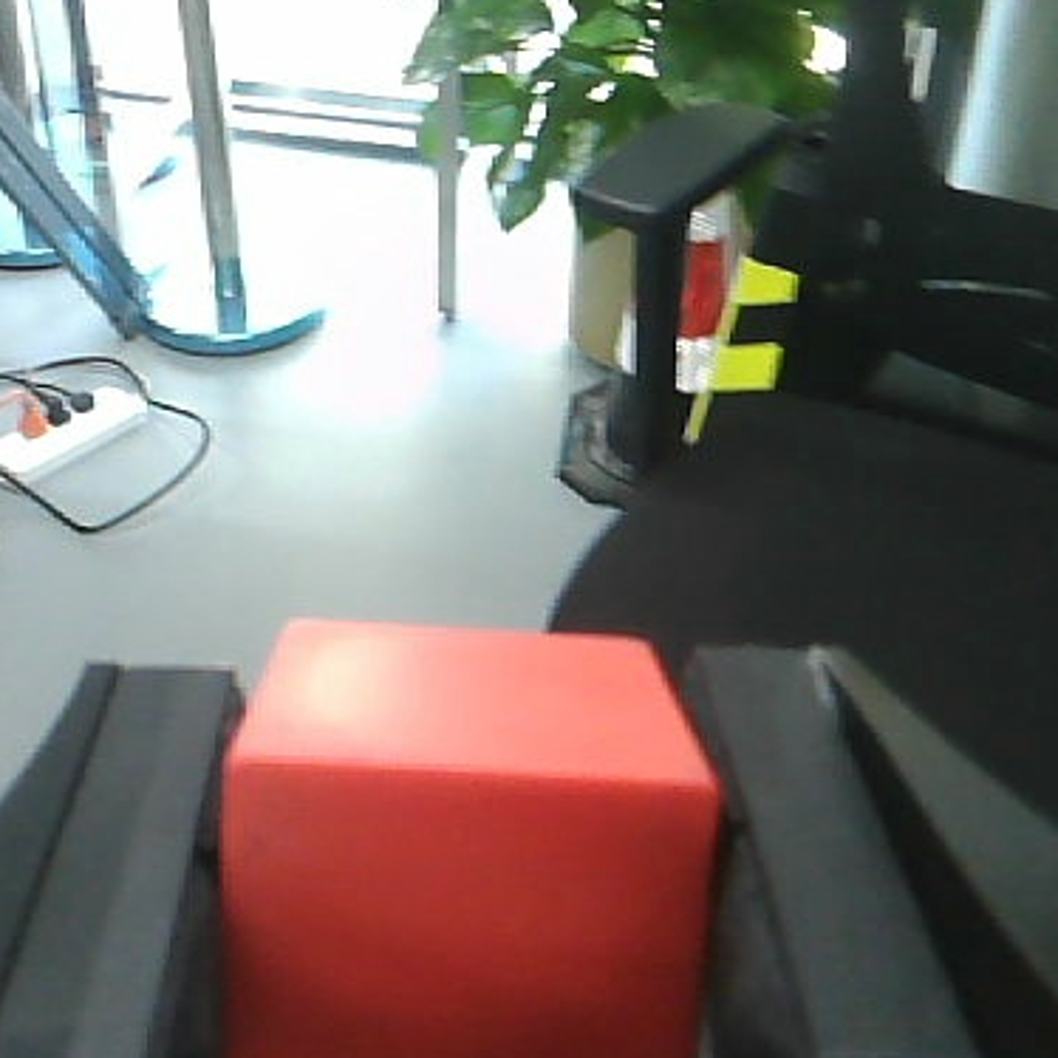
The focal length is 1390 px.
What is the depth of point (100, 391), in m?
1.920
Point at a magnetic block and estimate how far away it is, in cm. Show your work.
Location: (468, 872)
Edge pixels: (222, 857), (717, 857)
Size in pixels = 717 - 222 = 495 px
True size ~ 3.1 cm
Depth = focal length * true size / size in pixels = 1390 * 3.1 / 495 = 8.7 cm
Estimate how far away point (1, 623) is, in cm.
155.9
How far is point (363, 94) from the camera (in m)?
2.599
